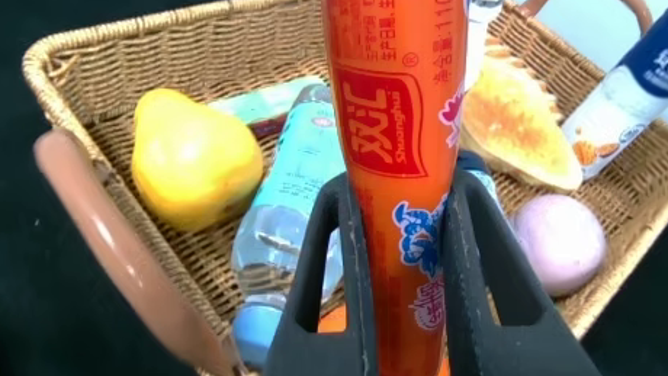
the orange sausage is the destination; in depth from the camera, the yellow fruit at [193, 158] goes closer
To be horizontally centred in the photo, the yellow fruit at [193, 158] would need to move right.
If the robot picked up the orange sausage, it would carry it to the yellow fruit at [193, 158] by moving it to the left in the frame.
